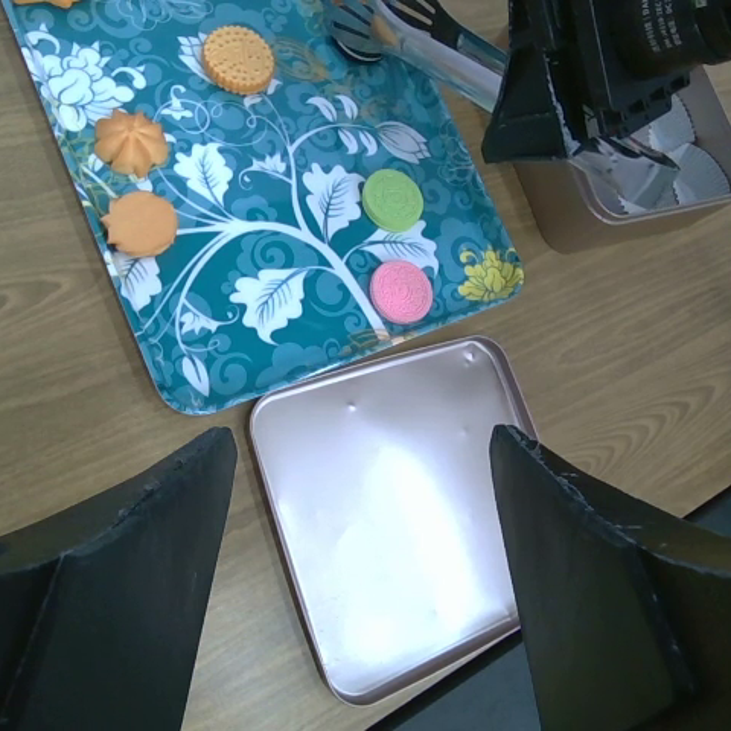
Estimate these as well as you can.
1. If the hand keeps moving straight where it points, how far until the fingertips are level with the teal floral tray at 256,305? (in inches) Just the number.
7.1
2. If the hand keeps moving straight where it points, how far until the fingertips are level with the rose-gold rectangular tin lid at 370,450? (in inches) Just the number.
4.6
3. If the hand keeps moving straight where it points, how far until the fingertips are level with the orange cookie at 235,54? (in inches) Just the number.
12.9
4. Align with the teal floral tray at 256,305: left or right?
left
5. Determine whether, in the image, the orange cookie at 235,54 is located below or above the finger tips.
above
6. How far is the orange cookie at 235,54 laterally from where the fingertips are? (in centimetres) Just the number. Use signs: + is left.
8.4
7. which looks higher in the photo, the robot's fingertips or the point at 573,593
the robot's fingertips
